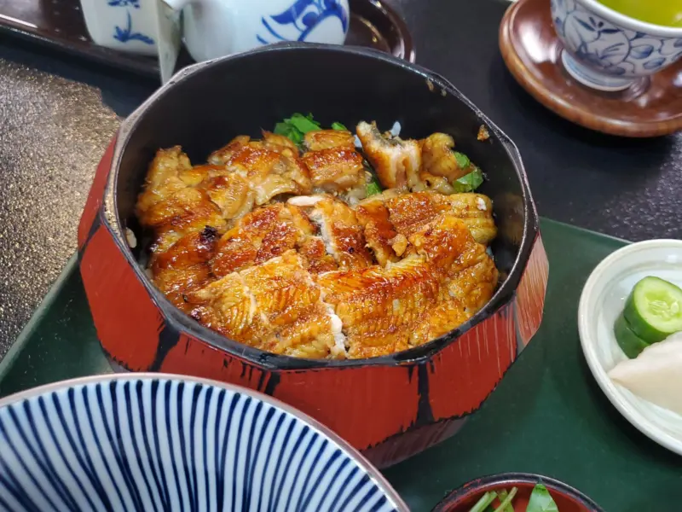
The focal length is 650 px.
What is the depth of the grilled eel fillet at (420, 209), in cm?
27.3
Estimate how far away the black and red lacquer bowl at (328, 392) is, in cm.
23.9
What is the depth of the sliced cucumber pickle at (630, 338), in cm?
31.6
